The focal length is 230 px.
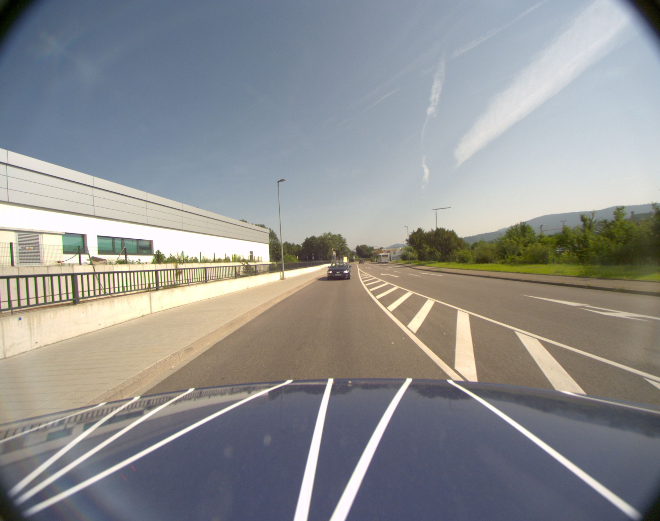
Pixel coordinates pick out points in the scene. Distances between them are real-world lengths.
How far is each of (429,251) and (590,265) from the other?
96.2 feet

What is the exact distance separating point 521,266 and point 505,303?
16.0 meters

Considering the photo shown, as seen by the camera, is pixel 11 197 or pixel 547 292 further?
pixel 11 197

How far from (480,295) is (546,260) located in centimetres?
1568

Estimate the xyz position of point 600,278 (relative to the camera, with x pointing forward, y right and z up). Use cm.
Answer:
(1107, 1284, -73)

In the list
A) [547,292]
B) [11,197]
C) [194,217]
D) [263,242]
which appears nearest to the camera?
[547,292]

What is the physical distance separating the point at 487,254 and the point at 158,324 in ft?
94.0

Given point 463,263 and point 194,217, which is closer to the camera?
point 194,217

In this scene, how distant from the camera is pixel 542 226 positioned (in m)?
26.8

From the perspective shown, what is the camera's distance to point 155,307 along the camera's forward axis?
24.1ft

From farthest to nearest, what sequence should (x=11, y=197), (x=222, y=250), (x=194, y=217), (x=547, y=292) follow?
(x=222, y=250) → (x=194, y=217) → (x=11, y=197) → (x=547, y=292)

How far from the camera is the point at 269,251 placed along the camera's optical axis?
158 ft

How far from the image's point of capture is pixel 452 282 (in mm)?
14709

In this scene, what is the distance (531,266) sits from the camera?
1936 cm

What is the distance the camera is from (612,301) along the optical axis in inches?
301

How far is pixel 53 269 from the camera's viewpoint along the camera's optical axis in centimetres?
1174

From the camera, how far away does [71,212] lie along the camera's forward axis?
16.0 m

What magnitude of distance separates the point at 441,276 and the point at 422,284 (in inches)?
237

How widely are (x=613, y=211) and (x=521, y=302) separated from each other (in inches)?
715

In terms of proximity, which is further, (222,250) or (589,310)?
(222,250)

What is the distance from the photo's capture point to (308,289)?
13.2m

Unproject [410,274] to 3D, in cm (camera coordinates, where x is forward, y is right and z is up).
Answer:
(2281, 779, -112)

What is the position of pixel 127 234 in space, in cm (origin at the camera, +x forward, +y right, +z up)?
(1989, -1750, 247)
